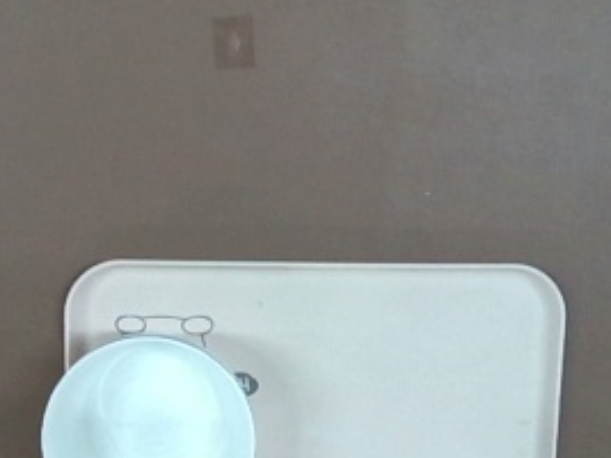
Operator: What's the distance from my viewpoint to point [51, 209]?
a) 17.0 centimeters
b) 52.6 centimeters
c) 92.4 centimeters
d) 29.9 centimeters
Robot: b)
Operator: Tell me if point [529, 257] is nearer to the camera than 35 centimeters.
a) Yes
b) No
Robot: b)
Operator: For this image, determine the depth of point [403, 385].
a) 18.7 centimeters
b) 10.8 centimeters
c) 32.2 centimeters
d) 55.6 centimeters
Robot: d)
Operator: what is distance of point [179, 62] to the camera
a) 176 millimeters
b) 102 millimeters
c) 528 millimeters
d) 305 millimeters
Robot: c)
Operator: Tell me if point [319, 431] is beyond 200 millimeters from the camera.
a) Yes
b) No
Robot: a)
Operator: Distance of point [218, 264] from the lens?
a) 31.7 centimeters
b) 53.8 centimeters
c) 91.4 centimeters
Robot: b)
